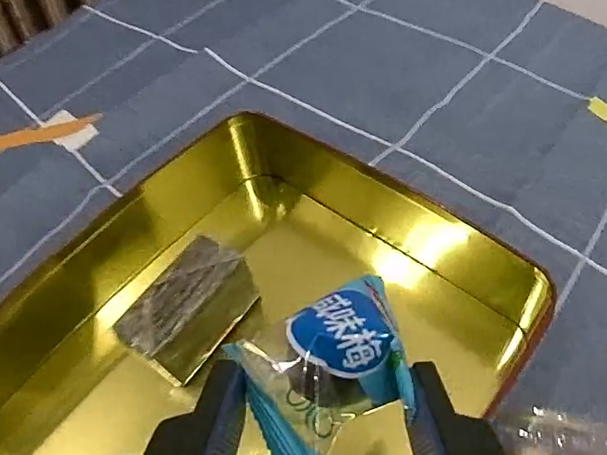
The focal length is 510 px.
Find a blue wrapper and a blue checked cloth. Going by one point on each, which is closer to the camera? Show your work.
Blue wrapper: pixel (333, 359), depth ≈ 10.8 cm
Blue checked cloth: pixel (445, 77), depth ≈ 32.9 cm
Comparison: 10.8 < 32.9
Answer: blue wrapper
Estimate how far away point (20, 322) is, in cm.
19.9
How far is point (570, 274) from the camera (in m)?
0.231
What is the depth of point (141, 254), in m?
0.245
